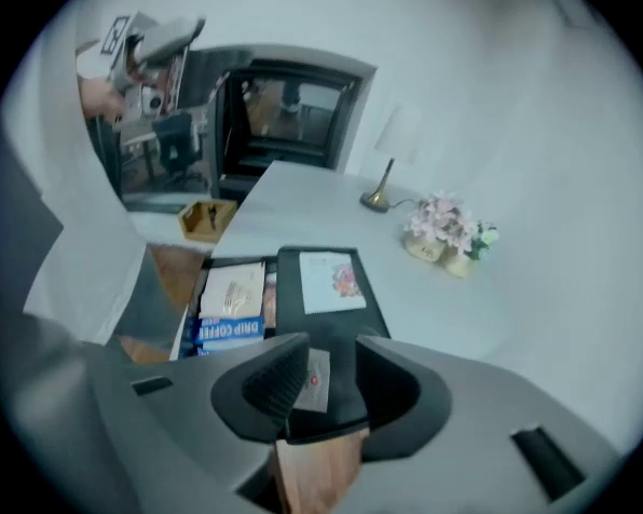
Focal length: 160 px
Query: How far does the camera sit from the point at (232, 330)?
Result: The depth is 188 millimeters.
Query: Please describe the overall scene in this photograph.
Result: The photograph shows a pale work surface against a white wall, with the dark jaws of a gripper in the foreground. Several packets lie in and on a dark container, while decorative items stand farther back. A dark-framed opening at the upper left reveals office-like furniture beyond.
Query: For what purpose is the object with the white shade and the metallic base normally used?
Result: Providing light.
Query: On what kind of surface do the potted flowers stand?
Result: A plain, pale tabletop.
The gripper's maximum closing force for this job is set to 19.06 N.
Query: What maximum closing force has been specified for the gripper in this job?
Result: The specified maximum closing force is 19.06 N.
